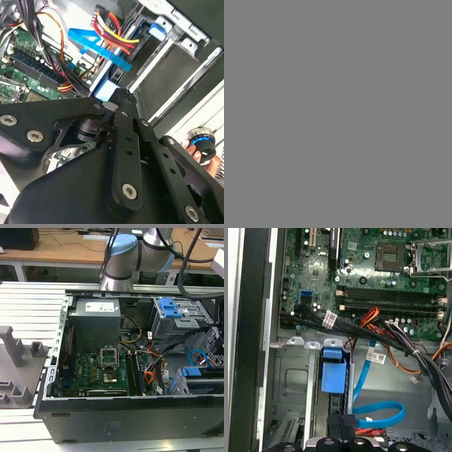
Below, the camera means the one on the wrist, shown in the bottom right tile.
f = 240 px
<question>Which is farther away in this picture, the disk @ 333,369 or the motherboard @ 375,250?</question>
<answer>The motherboard</answer>
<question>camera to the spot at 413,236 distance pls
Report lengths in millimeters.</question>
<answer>~366 millimeters</answer>
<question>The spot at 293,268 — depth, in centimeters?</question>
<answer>~35.5 centimeters</answer>
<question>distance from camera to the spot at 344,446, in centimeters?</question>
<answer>~12.8 centimeters</answer>
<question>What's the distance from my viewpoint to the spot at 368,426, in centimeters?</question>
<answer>~23.0 centimeters</answer>
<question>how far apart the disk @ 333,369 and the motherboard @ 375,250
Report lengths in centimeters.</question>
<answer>~22.4 centimeters</answer>
